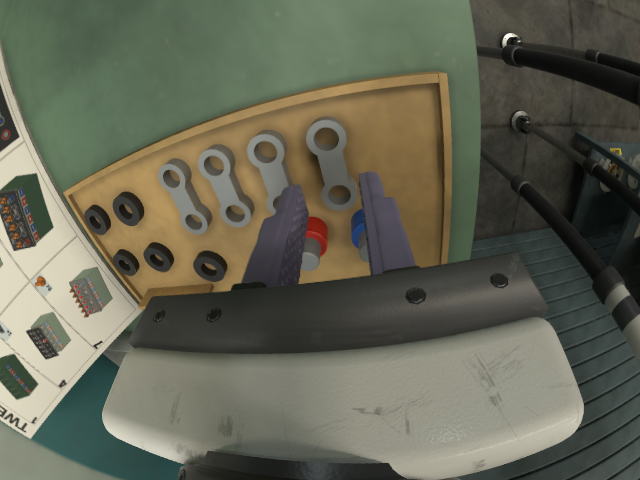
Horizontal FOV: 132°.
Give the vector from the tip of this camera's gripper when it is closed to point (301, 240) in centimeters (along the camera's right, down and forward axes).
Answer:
(-1.6, 2.5, -1.9)

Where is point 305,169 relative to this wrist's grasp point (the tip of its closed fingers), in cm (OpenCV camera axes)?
(-1.7, -2.4, 3.9)

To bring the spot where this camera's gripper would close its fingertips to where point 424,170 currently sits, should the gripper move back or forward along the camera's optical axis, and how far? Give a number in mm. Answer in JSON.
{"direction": "forward", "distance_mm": 33}

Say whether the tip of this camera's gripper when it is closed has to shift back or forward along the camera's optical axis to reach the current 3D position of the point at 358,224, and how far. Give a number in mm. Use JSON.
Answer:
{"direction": "forward", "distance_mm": 44}

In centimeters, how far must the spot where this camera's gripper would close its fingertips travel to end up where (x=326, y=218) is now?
6.5

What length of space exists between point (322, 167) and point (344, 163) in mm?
15

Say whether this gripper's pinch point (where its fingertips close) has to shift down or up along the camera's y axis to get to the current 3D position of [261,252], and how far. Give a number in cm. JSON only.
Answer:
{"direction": "down", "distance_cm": 3.0}

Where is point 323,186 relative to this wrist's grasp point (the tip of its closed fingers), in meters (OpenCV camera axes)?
(-0.005, -0.011, 0.036)

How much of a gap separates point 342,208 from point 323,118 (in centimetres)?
6.5

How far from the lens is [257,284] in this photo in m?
0.087

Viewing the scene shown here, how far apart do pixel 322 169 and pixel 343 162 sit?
1.5 cm

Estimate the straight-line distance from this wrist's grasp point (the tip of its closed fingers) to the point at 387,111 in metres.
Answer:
0.068

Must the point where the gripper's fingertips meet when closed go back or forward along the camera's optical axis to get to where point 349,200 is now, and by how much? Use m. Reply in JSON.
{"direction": "forward", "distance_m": 0.040}

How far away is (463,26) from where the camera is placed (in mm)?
125

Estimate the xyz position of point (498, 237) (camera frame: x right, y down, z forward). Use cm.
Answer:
(89.1, -1.2, 119.1)

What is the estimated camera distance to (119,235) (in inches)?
9.48

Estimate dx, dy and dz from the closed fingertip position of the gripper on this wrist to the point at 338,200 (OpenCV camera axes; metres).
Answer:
(0.006, -0.003, 0.048)

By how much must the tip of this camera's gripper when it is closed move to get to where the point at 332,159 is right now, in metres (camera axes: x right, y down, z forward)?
(0.001, -0.026, 0.022)

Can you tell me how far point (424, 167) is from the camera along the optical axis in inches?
7.16

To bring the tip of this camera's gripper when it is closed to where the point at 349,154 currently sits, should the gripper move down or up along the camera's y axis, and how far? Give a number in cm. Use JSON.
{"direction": "up", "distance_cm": 3.3}
